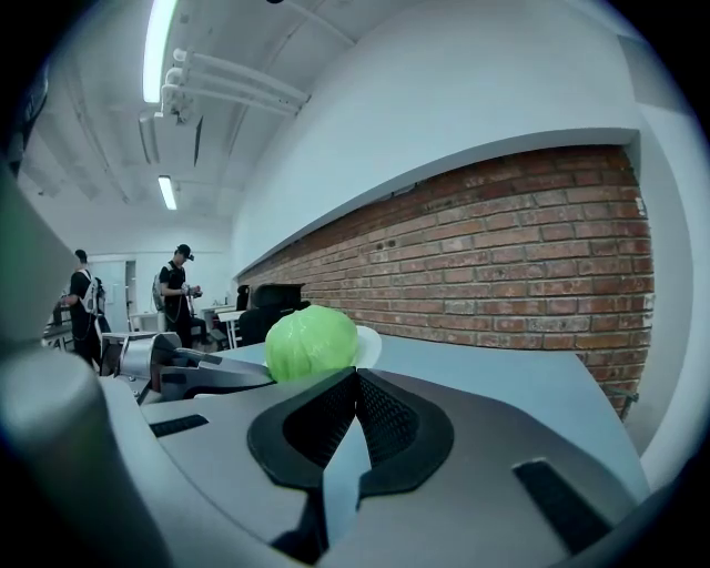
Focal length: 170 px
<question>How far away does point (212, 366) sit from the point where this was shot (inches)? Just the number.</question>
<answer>4.3</answer>
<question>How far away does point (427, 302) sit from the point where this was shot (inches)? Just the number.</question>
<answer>25.2</answer>
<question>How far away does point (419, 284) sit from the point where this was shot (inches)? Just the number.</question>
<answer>26.0</answer>
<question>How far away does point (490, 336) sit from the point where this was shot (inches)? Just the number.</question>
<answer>18.7</answer>
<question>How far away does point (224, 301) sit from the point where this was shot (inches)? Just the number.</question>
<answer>136.5</answer>
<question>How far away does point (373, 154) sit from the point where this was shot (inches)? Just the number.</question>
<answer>24.4</answer>
